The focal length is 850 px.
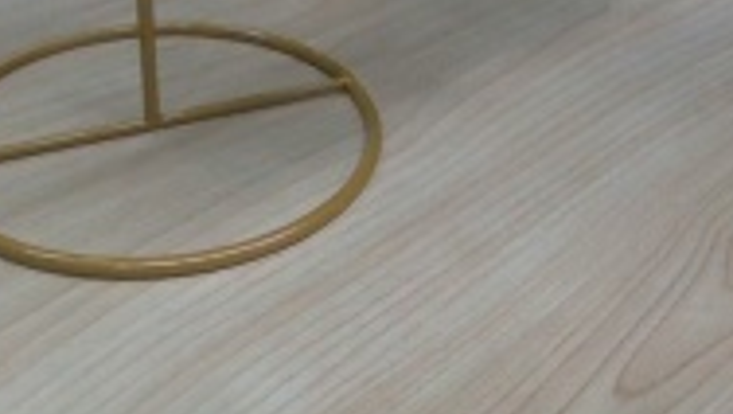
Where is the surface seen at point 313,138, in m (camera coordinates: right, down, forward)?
(-0.020, -0.024, 0.301)

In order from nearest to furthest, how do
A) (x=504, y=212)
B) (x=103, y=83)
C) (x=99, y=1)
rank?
1. (x=504, y=212)
2. (x=103, y=83)
3. (x=99, y=1)

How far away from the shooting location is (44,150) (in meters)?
0.282

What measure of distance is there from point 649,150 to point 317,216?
127 mm

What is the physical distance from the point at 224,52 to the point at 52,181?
107 mm

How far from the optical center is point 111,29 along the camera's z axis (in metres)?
0.352

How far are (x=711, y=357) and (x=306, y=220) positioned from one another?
0.381 ft

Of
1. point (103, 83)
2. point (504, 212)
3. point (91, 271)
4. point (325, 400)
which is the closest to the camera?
point (325, 400)

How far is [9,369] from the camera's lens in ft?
0.679

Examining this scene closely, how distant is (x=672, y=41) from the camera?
0.384m

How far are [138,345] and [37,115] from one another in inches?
4.97

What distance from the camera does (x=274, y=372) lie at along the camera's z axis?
0.214 meters

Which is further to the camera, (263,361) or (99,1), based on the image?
(99,1)

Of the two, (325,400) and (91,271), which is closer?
(325,400)

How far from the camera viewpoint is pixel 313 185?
0.278m

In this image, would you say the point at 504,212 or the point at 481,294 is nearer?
the point at 481,294

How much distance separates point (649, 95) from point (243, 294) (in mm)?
193

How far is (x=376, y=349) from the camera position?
22.4 cm

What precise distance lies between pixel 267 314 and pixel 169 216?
5.2cm

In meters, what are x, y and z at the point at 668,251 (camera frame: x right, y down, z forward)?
(0.090, 0.013, 0.266)

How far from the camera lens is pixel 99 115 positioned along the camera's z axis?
0.999 feet

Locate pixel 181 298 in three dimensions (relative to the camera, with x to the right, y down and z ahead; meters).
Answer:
(-0.052, 0.025, 0.232)

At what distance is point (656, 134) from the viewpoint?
12.56 inches
